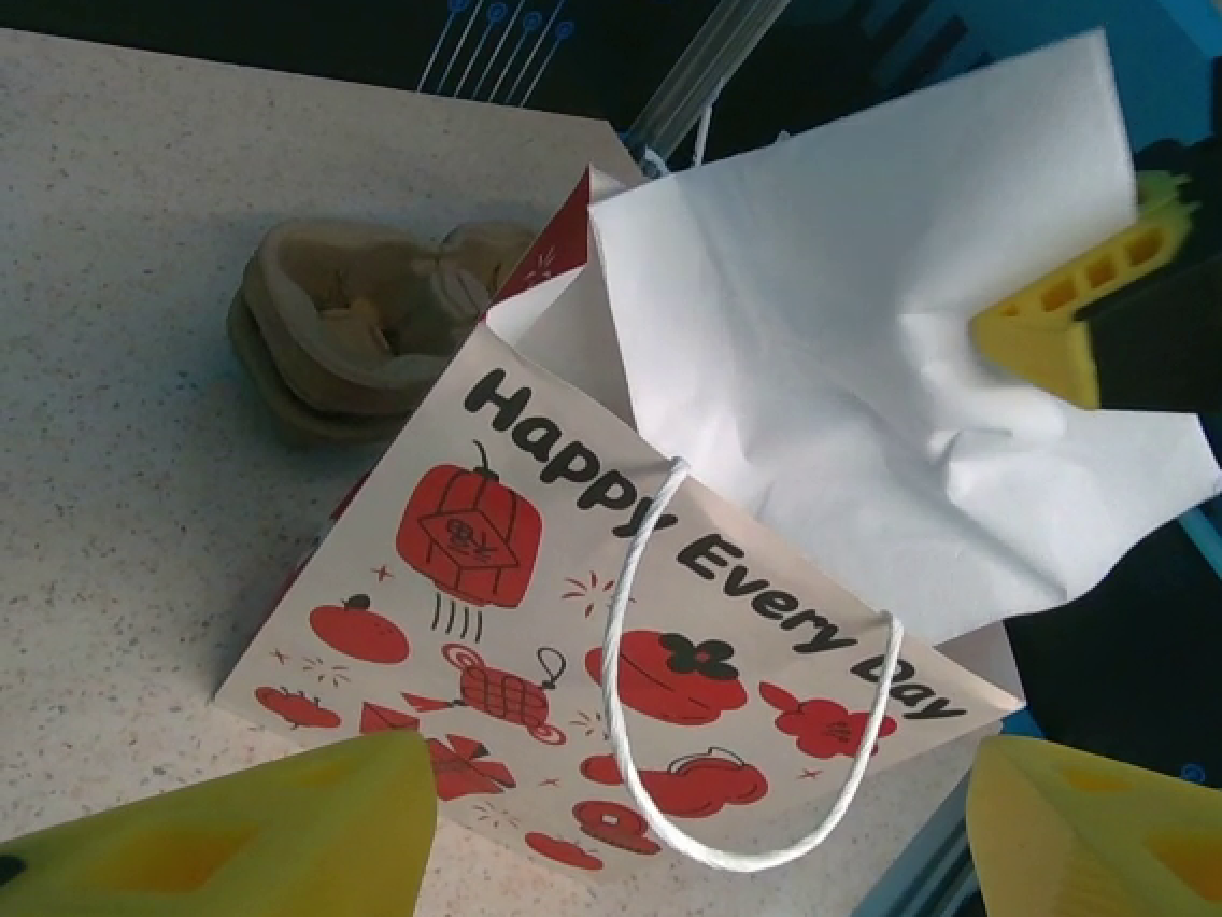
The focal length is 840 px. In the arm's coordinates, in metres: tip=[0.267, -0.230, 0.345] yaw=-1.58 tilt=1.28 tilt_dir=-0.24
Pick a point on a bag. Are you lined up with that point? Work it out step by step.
Bag: at (446, 618)
Spot straight below the gripper: below the image
Error right in the image ≈ 0.024 m
Error up in the image ≈ 0.118 m
Image right, in the arm's axes = (cos(yaw), sin(yaw)) = (cos(-1.58), sin(-1.58)) = (-0.009, -1.000)
Image up, in the arm's axes = (-sin(yaw), cos(yaw)) = (1.000, -0.009)
Move = error right * image right + error up * image up = 0.024 * (-0.009, -1.000) + 0.118 * (1.000, -0.009) = (0.118, -0.025) m
Target = tip + move = (0.267, -0.230) + (0.118, -0.025) = (0.385, -0.255) m
Length of the move = sqrt(0.118^2 + (-0.025)^2) = 0.121 m
Lined up (within 0.02 m)? 0.121 >= 0.02, so no
